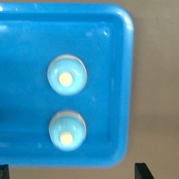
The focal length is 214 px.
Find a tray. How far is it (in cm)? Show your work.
Location: (125, 83)
Edges: (19, 166), (21, 3)
Apparent span = sqrt((21 - 19)^2 + (166 - 3)^2) = 163 px
Actual span ≈ 26.9 cm
Depth = focal length * actual span / apparent span = 214 * 26.9 / 163 = 35.3 cm
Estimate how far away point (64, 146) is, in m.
0.35
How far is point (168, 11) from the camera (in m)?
0.34
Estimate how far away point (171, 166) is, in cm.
40.8
